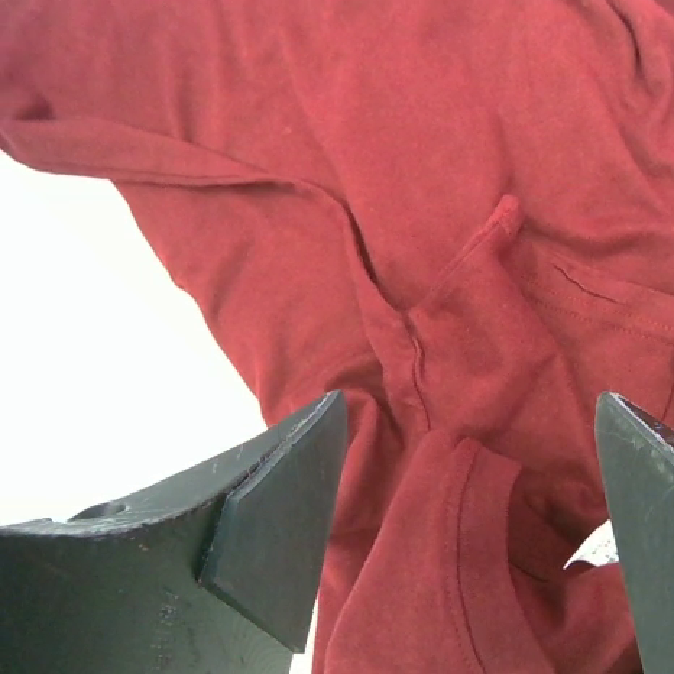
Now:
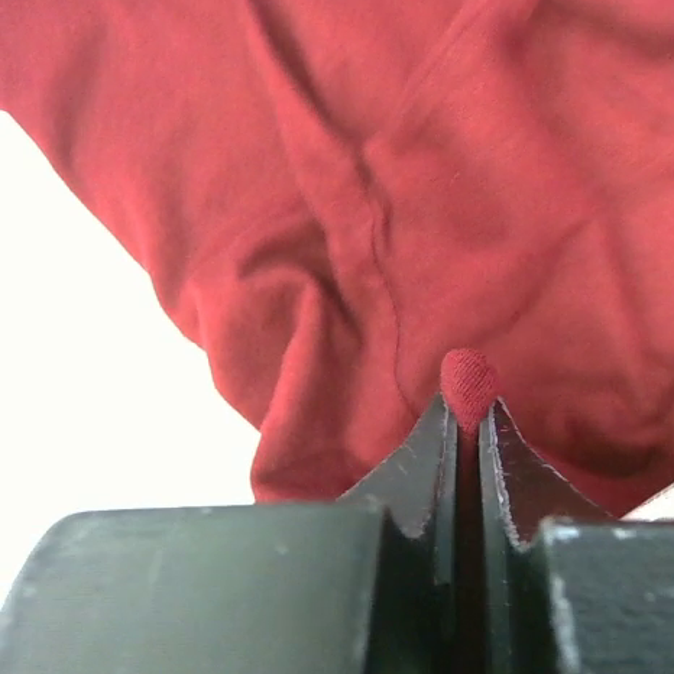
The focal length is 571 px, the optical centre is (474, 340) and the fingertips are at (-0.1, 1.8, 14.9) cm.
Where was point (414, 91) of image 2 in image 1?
[441, 281]
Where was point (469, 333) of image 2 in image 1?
[475, 432]
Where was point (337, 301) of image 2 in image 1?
[388, 413]
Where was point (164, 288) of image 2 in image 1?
[267, 404]
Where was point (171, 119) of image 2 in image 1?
[288, 293]
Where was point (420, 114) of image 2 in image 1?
[445, 293]
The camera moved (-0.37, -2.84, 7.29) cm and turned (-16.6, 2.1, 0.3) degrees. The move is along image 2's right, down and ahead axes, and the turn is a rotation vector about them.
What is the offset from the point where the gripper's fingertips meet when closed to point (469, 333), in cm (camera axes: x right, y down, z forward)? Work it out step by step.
Same point in image 1: (475, 432)
Lens distortion: small
With the camera's turn undone = (475, 432) rotated by (16.6, -2.1, -0.3) degrees = (454, 265)
Parallax in y = 265 − 333 = -68 px
Pixels from centre = 265 − 340 = -75 px
Depth = (focal length × move down − pixels from centre × move ahead) ÷ parallax = (571 × (-2.84) − (-75) × 7.29) ÷ (-68) = (-1621.64 − (-546.75)) ÷ (-68) = -1074.89 ÷ (-68) = 15.8 cm
Right of the camera = (x − centre x) × depth ÷ focal length = (469 − 474) × 15.8 ÷ 571 = -0.1 cm
Down from the camera = (y − centre y) × depth ÷ focal length = (333 − 340) × 15.8 ÷ 571 = -0.2 cm
Offset = (right, down, depth) − fingertips = (-0.1, -0.2, 15.8) − (-0.1, 1.8, 14.9) = (0.0, -2.0, 0.9) cm
Between the fingers? no
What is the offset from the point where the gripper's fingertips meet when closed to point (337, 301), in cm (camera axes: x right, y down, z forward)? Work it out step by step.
Same point in image 1: (388, 413)
Lens distortion: small
With the camera's turn undone = (388, 413) rotated by (16.6, -2.1, -0.3) degrees = (366, 247)
Parallax in y = 247 − 301 = -54 px
Pixels from centre = 247 − 340 = -93 px
Depth = (focal length × move down − pixels from centre × move ahead) ÷ parallax = (571 × (-2.84) − (-93) × 7.29) ÷ (-54) = (-1621.64 − (-677.97)) ÷ (-54) = -943.67 ÷ (-54) = 17.5 cm
Right of the camera = (x − centre x) × depth ÷ focal length = (337 − 474) × 17.5 ÷ 571 = -4.2 cm
Down from the camera = (y − centre y) × depth ÷ focal length = (301 − 340) × 17.5 ÷ 571 = -1.2 cm
Offset = (right, down, depth) − fingertips = (-4.2, -1.2, 17.5) − (-0.1, 1.8, 14.9) = (-4.1, -3.0, 2.6) cm
Between the fingers? no
